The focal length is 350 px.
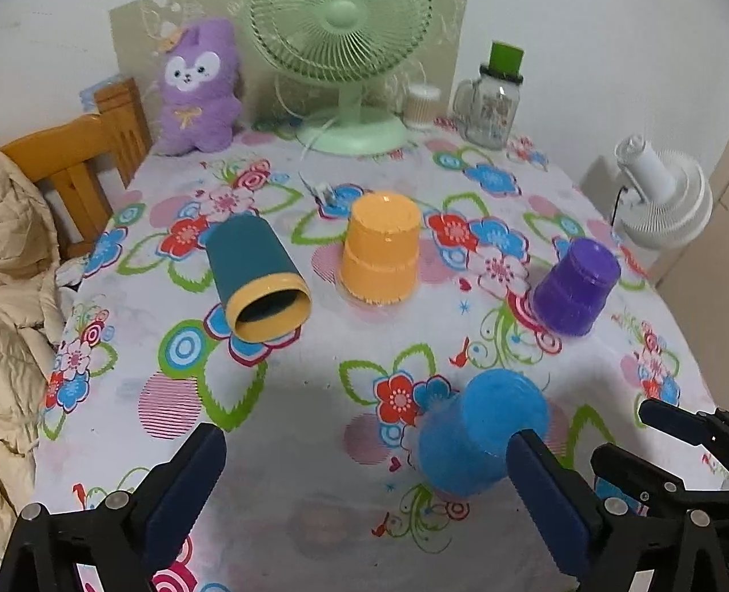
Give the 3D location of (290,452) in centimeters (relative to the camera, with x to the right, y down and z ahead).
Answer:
(-5.1, 10.6, 21.9)

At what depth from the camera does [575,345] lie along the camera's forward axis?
0.946ft

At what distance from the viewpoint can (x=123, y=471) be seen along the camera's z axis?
0.630ft

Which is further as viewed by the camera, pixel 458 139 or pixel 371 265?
pixel 458 139

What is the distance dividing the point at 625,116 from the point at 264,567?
1074mm

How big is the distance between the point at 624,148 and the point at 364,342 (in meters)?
0.769

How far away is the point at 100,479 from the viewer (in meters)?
0.183

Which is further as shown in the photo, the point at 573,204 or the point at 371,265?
the point at 573,204

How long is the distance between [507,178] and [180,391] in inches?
19.42

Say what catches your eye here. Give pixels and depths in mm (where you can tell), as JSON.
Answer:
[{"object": "purple plush toy", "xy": [198, 87], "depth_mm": 406}, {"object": "green fan", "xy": [345, 38], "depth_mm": 312}, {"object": "teal cup", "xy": [257, 278], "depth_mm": 241}, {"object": "orange cup", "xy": [381, 249], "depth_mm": 256}, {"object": "wooden chair", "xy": [74, 158]}, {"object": "blue cup", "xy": [483, 432], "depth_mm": 156}]

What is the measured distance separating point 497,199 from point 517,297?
17.0 centimetres

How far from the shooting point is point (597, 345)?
0.289 metres

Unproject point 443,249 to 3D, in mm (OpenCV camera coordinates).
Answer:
(81, -49, 356)

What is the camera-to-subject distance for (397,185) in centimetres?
42.9

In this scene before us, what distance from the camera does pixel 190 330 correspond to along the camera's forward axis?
277mm

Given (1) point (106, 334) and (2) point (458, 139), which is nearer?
(1) point (106, 334)

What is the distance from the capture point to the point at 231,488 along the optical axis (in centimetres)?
19.8

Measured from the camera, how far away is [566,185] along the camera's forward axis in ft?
1.608
